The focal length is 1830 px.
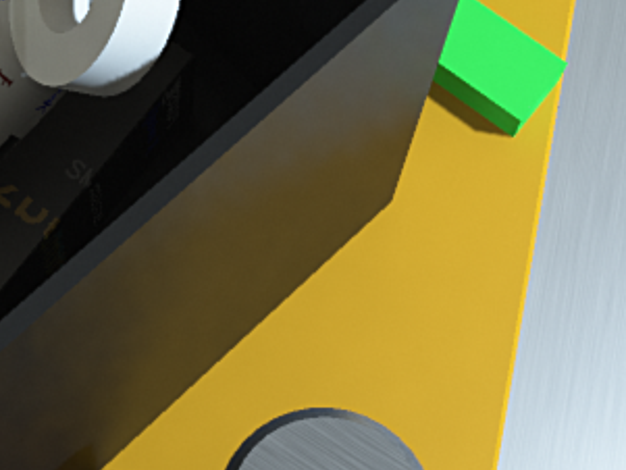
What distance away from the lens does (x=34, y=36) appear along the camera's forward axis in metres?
0.561

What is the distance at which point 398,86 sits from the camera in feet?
1.884

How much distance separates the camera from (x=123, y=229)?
469 millimetres

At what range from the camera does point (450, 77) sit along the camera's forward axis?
721 mm

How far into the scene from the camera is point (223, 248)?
557 millimetres

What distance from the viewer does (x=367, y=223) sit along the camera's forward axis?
708 mm
